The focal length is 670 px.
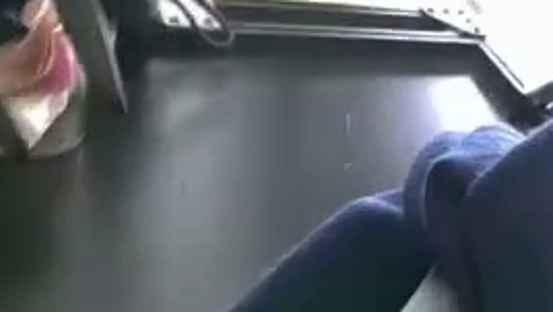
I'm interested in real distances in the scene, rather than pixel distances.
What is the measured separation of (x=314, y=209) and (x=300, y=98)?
0.145m

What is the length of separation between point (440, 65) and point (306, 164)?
24.9 cm

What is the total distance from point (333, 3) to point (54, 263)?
417 millimetres

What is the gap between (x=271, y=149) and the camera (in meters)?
0.537

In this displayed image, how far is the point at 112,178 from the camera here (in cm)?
48.4

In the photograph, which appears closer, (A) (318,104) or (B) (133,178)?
(B) (133,178)

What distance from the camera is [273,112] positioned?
1.901 feet

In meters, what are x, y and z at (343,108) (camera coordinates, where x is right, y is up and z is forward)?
(0.062, 0.042, 0.603)

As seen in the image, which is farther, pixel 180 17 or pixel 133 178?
pixel 180 17

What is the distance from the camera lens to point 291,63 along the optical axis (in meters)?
0.650

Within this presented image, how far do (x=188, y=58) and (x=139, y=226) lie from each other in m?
0.216

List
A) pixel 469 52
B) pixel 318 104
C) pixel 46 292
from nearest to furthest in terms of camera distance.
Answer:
pixel 46 292
pixel 318 104
pixel 469 52

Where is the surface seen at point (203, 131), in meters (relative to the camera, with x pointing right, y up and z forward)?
(-0.053, 0.019, 0.543)

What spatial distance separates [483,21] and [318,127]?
0.301 meters

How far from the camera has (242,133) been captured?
0.549 meters

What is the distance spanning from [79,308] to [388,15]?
46.1cm

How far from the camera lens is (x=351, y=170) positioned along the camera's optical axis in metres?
0.534

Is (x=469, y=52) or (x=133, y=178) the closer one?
(x=133, y=178)

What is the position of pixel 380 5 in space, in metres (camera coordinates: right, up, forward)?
(0.116, 0.166, 0.736)

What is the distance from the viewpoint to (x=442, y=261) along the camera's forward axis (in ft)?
0.318

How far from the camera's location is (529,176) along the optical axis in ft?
0.288

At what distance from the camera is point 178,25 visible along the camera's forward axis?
62.1 centimetres

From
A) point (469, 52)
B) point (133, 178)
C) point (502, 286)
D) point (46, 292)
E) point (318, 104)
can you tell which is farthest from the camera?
point (469, 52)
